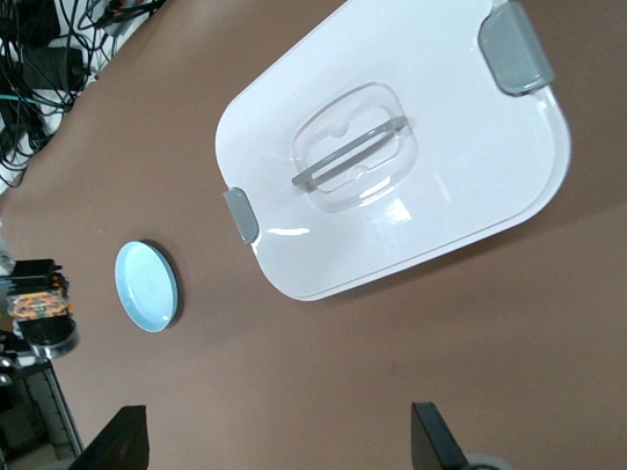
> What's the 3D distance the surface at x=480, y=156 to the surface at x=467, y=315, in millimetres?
~246 millimetres
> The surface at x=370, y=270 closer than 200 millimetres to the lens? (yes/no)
no
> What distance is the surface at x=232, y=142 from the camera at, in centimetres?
~50.0 centimetres
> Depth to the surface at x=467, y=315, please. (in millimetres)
~539 millimetres
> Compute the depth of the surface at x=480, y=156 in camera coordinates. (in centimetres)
~36.0 centimetres
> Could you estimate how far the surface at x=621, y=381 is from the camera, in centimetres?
~46.1 centimetres
